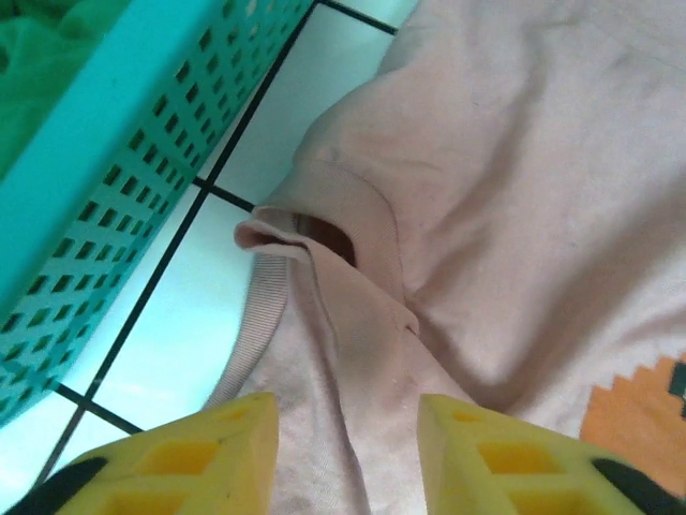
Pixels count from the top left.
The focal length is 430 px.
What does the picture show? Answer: A dusty-pink garment with a ribbed band lies on a white tiled floor beside a teal plastic basket, with two yellow gripper fingers in the foreground.
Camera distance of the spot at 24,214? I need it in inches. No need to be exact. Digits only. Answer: 3
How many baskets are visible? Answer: There is one basket.
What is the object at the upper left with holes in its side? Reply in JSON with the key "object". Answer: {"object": "teal plastic basket"}
